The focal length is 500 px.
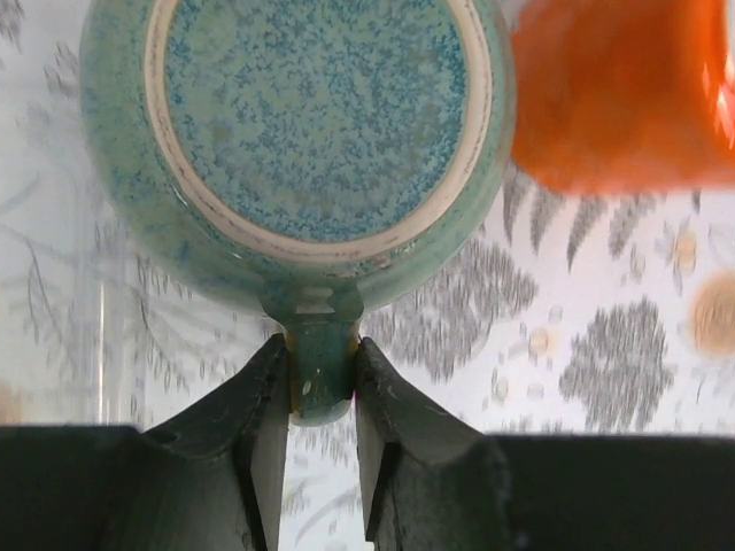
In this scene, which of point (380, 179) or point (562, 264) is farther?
point (562, 264)

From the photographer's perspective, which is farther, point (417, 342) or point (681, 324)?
point (681, 324)

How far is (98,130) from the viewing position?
97 millimetres

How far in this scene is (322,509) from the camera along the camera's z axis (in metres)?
0.204

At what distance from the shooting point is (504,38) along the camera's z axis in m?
0.114

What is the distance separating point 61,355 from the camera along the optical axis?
0.169 metres

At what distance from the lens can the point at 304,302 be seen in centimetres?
11.3

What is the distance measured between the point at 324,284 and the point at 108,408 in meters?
0.120

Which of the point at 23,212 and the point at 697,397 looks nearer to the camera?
the point at 23,212

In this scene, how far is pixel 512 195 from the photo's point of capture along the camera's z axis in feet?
0.676

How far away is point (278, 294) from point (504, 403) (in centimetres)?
14.5

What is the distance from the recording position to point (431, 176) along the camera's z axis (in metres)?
0.105

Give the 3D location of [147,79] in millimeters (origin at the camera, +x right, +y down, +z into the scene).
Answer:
(-42, -37, 91)

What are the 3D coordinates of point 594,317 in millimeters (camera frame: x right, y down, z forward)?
(99, 19, 225)

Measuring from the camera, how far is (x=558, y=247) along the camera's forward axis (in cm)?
21.5

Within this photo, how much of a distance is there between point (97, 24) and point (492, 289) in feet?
0.545

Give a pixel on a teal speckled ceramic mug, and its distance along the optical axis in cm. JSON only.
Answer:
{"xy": [320, 125], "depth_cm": 10.0}

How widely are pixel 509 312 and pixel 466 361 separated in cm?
2.7
